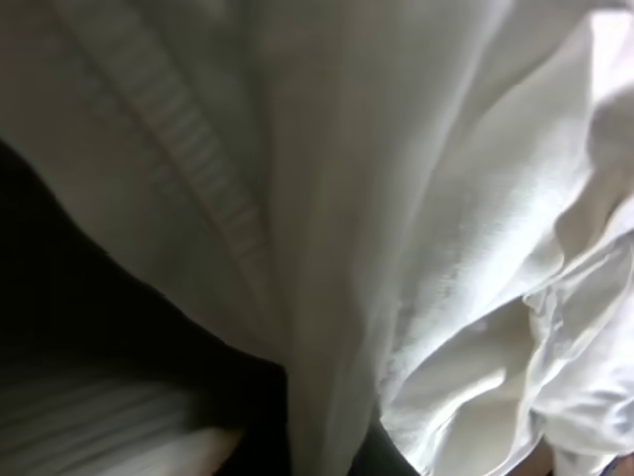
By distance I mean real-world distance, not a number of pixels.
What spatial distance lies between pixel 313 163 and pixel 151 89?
35 millimetres

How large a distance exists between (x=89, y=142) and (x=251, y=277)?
0.132 feet

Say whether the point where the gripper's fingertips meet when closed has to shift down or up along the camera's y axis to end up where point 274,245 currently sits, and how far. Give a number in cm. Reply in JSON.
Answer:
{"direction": "up", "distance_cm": 3.2}

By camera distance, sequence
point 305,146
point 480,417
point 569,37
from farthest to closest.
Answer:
point 480,417 > point 569,37 > point 305,146

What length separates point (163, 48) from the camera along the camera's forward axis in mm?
77

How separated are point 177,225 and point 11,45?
39 millimetres

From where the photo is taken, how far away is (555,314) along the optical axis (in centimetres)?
16.3

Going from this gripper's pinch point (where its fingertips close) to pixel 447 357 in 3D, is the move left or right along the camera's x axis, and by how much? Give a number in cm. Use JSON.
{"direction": "right", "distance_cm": 4.5}

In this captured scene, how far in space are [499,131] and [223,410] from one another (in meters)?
0.110

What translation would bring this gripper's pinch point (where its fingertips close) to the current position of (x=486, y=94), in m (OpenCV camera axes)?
(0.053, -0.077, 0.033)

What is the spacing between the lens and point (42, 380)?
3.07 inches

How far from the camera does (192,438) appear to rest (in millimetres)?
88

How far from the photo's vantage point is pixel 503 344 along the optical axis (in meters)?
0.150

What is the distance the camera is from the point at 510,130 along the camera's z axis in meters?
0.133

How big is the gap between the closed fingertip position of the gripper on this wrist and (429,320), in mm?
39

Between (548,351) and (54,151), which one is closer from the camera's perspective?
(54,151)

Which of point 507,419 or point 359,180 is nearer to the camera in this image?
point 359,180

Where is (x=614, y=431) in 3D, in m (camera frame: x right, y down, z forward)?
(0.136, 0.089, 0.196)

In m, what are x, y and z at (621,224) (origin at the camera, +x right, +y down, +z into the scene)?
(0.114, -0.005, 0.160)

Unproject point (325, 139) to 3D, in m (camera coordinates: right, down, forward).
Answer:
(0.002, -0.021, 0.093)

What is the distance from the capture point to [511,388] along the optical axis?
0.159m

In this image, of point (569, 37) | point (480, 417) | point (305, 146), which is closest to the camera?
point (305, 146)

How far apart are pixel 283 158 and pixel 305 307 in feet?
0.107

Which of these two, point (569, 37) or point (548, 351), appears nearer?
point (569, 37)

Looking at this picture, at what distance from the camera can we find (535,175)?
0.135 m

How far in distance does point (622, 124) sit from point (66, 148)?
0.176 metres

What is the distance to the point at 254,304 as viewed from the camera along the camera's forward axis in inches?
3.61
